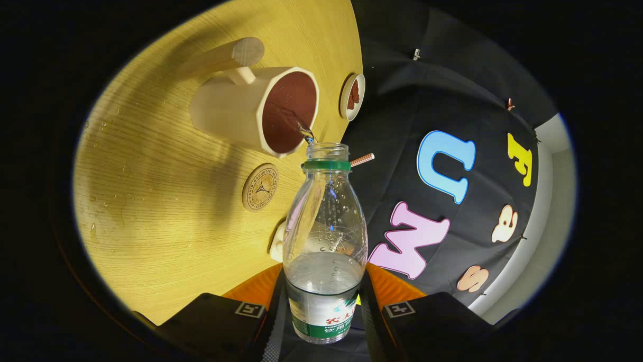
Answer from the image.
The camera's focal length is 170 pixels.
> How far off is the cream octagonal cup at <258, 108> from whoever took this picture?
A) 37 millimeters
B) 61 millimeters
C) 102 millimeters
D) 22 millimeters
C)
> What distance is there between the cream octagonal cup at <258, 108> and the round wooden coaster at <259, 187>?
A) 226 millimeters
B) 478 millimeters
A)
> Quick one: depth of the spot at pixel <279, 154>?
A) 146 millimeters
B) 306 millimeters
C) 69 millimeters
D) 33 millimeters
A)
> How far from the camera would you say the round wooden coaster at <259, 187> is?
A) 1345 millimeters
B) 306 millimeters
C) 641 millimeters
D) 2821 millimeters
B)
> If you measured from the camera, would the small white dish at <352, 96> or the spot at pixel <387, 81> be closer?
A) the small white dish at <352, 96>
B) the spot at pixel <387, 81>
A)
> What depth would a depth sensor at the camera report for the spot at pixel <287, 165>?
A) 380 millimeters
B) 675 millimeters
A)
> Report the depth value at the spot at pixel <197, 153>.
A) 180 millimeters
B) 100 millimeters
A)
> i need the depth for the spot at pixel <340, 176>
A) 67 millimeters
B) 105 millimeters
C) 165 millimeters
B)
